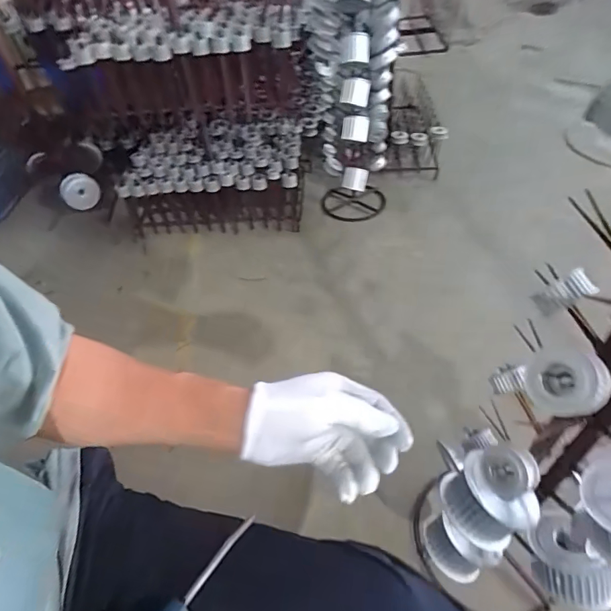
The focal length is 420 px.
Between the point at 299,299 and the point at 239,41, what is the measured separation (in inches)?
22.69

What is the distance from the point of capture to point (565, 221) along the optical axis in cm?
132.5

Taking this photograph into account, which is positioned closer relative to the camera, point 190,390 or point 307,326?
point 190,390

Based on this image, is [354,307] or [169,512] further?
[354,307]

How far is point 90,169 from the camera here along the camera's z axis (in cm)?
134.1

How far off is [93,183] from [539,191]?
140.0cm

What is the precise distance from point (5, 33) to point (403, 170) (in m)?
1.196

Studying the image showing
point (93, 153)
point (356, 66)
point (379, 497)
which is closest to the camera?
point (379, 497)

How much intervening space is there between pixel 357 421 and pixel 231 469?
1.802 feet

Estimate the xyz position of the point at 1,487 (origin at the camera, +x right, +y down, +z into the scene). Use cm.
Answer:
(-18.3, 11.0, 25.4)

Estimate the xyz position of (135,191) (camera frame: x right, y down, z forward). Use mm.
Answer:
(-454, -305, 1128)

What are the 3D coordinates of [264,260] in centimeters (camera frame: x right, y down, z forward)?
(-11.2, -12.5, 116.4)

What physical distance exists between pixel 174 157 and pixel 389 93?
622 mm

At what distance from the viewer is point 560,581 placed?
1.507 feet

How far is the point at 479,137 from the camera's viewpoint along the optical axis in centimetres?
148.0

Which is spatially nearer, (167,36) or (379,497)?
(379,497)

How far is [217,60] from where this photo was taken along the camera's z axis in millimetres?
871

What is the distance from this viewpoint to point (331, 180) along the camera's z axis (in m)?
1.518

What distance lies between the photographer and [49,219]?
130.1 centimetres

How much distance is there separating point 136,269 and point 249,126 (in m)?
0.547

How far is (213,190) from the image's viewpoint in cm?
111.9

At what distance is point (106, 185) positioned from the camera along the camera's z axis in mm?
1404

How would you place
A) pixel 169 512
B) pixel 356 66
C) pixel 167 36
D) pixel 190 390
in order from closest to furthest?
pixel 190 390
pixel 169 512
pixel 167 36
pixel 356 66
